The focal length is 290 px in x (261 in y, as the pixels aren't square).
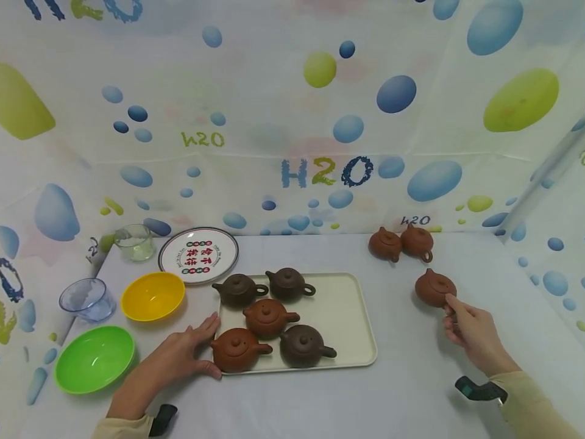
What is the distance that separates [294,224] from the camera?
74.3 centimetres

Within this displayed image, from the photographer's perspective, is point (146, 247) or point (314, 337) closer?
point (314, 337)

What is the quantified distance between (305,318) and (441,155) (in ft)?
1.546

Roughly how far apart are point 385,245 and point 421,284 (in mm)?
125

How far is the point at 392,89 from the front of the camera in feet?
1.631

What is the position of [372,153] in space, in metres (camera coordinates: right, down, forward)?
(0.163, -0.149, 0.591)

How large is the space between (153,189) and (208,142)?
0.174m

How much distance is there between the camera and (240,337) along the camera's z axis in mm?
506

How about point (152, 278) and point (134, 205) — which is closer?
point (152, 278)

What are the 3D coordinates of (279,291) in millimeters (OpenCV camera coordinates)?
(-26, 163, 598)

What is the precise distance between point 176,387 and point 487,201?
77.1 centimetres

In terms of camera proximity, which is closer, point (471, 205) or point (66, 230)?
point (66, 230)

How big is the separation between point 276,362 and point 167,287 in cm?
26.1

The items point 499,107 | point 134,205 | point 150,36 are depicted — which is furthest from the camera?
point 134,205

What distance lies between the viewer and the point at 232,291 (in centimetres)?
57.3

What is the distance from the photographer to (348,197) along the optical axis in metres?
0.679

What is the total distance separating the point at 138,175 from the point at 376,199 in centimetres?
51.8

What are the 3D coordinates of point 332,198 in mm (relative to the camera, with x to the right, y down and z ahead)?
(94, -56, 681)

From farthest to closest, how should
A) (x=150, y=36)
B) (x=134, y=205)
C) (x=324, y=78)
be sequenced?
(x=134, y=205) → (x=324, y=78) → (x=150, y=36)

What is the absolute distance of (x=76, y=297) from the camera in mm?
576

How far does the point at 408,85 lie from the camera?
49.4cm

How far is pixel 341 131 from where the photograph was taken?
0.548m

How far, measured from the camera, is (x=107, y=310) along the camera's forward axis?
1.849 feet
